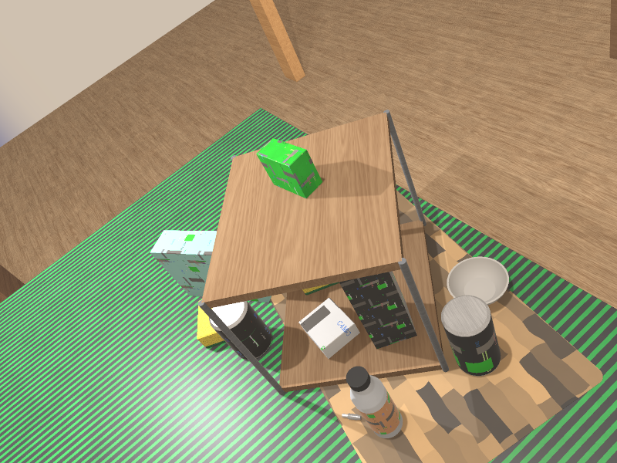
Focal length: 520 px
What's the camera's distance to the box at (x=290, y=167) (millimeters)?
around 720 mm
What's the camera's distance to the bowl at (x=478, y=279) (millimeters)?
around 881 mm
What's the camera's distance to the can at (x=244, y=328) (millimeters)?
around 892 mm
